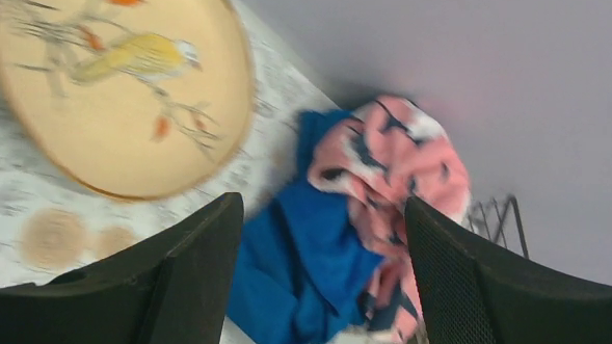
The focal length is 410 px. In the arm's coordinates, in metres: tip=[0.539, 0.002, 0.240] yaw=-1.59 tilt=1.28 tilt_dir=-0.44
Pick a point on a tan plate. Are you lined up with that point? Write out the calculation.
Tan plate: at (128, 73)
Going straight down, the gripper lands at: (68, 214)
Error right in the picture ≈ 0.023 m
Error up in the picture ≈ 0.104 m
Picture right, in the arm's axes = (cos(yaw), sin(yaw)) = (cos(-1.59), sin(-1.59)) = (-0.019, -1.000)
Picture up, in the arm's axes = (-sin(yaw), cos(yaw)) = (1.000, -0.019)
Move = error right × picture right + error up × picture up = 0.023 × (-0.019, -1.000) + 0.104 × (1.000, -0.019) = (0.104, -0.025) m
Target = tip + move = (0.539, 0.002) + (0.104, -0.025) = (0.643, -0.023) m
Length of the move = √(0.104² + (-0.025)²) = 0.107 m
Lined up (within 0.02 m)? 0.107 ≥ 0.02, so no
